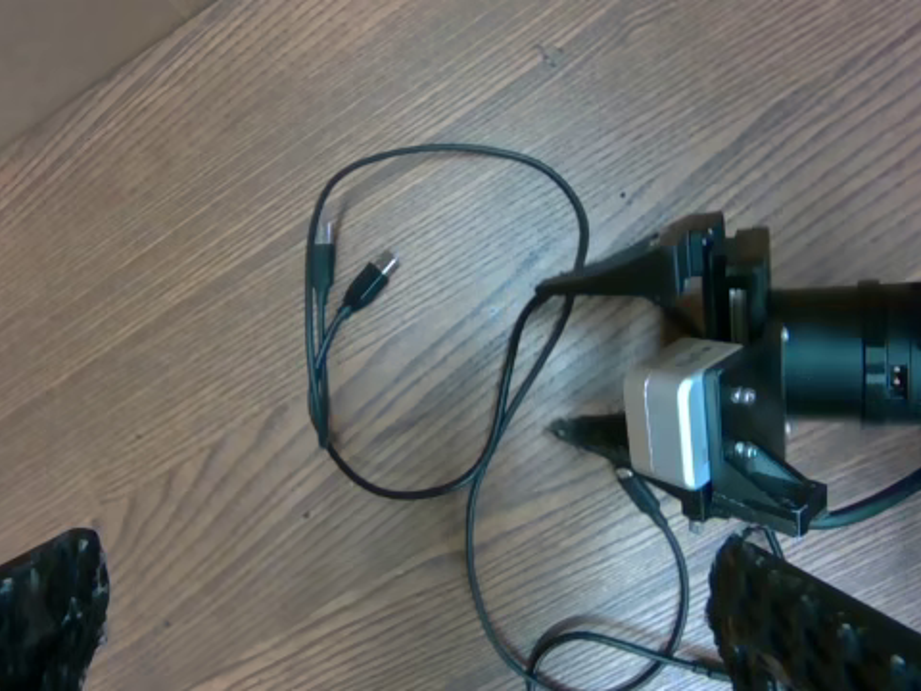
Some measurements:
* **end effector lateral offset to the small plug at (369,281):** Left by 3 centimetres
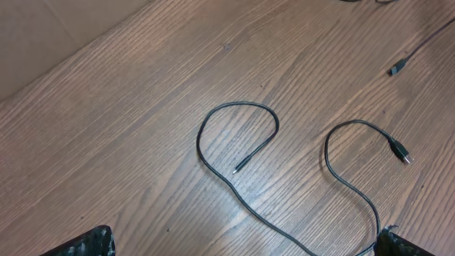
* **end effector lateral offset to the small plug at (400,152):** Right by 25 centimetres
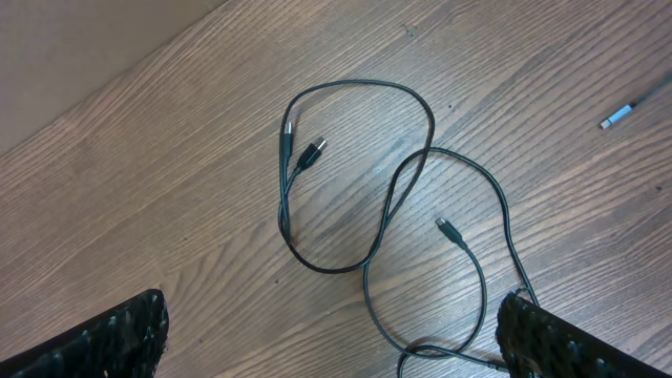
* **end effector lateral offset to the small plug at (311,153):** Left by 3 centimetres
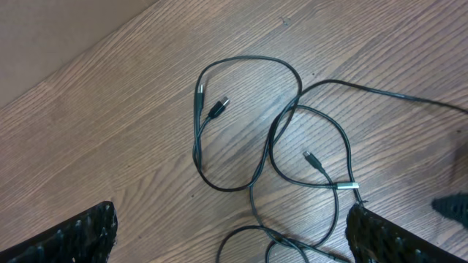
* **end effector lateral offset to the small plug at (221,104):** Left by 2 centimetres
